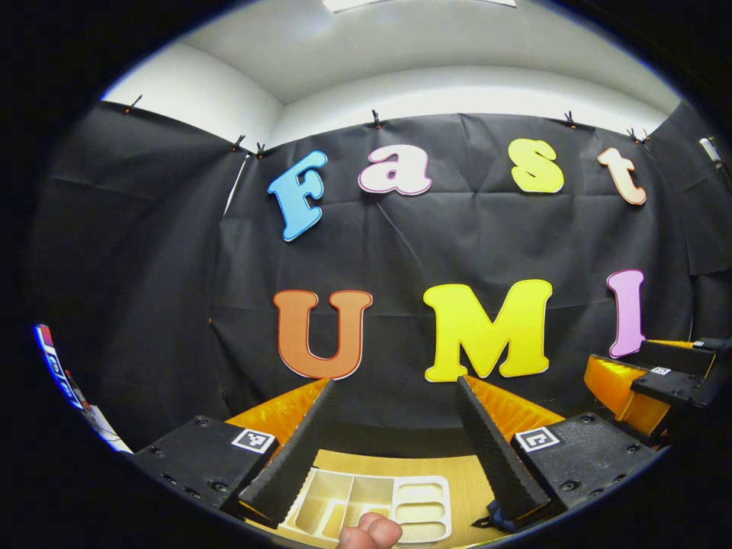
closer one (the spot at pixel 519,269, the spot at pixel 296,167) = the spot at pixel 519,269
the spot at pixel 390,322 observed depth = 59.8 centimetres
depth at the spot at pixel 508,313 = 51.2 centimetres
